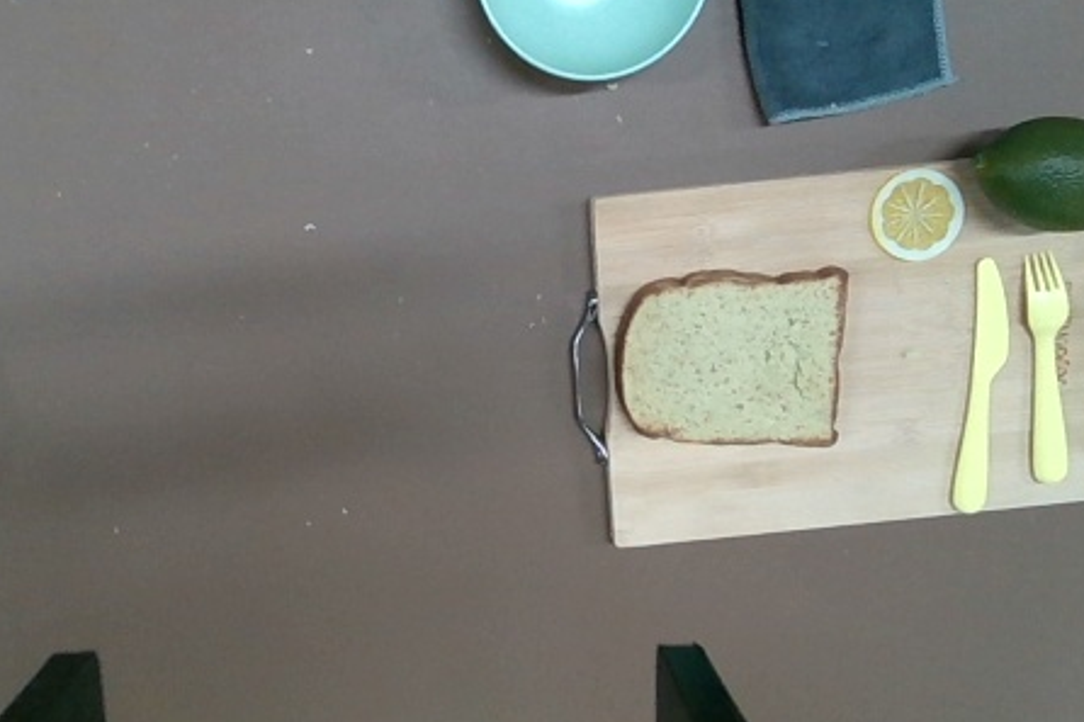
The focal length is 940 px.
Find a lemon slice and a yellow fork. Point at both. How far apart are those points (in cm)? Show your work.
Lemon slice: at (917, 207), depth ≈ 58.9 cm
Yellow fork: at (1048, 305), depth ≈ 59.8 cm
Offset in the image plane ≈ 10.8 cm
Depth offset = 59.8 − 58.9 = 0.9 cm
Straight-line distance = √(offset in the image plane² + depth offset²) = √(10.8² + 0.9²) = 10.8 cm
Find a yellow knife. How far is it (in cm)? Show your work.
Location: (970, 475)
Edges: (970, 512), (996, 268)
Size in pixels = √((996 − 970)² + (512 − 268)²) = 245 px
True size ≈ 16.6 cm
Distance from the camera = focal length × true size / size in pixels = 940 × 16.6 / 245 = 63.7 cm
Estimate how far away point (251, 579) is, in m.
0.651
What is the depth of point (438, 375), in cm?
62.2
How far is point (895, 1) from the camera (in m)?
0.573
